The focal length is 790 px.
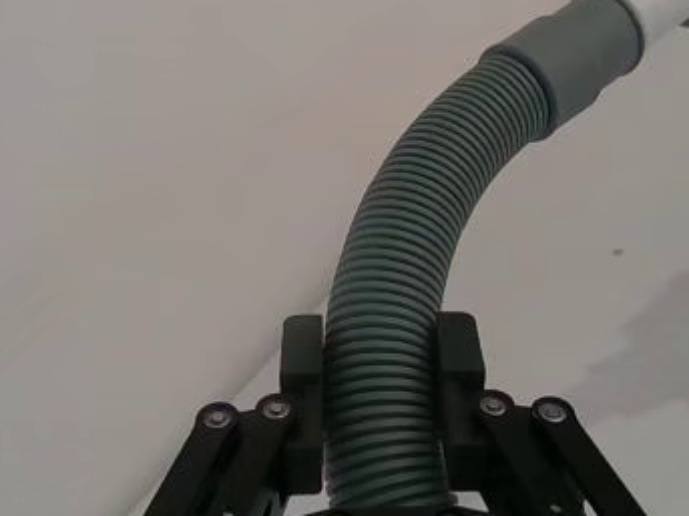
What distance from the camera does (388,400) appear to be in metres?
0.146

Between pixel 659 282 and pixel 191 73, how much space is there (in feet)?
0.894

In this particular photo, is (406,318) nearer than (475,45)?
Yes

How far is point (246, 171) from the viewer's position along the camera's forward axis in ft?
1.458

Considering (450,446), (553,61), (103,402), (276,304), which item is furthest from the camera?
(276,304)

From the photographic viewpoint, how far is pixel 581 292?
0.440 m

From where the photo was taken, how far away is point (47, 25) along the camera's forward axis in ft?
1.132

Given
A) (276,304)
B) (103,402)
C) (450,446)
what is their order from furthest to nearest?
1. (276,304)
2. (103,402)
3. (450,446)

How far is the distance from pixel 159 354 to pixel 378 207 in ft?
0.950

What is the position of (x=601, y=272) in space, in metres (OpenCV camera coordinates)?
(0.146, 0.008, 0.447)

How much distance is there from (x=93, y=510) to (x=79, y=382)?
74 millimetres

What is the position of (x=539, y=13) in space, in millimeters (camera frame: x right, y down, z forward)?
(153, -192, 616)

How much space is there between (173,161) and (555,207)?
0.243 metres

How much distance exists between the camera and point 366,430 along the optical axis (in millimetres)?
144

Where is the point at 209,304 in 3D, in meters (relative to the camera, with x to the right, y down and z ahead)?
(-0.075, 0.026, 0.444)

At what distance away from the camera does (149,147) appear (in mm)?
394

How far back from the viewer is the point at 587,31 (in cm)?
18.1

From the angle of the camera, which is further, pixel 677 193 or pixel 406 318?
pixel 677 193

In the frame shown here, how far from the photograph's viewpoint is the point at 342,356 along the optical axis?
0.497 ft

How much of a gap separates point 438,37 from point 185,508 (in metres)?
0.470

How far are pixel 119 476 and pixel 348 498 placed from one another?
1.035 ft

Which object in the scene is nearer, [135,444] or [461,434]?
[461,434]

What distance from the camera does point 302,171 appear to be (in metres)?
0.477
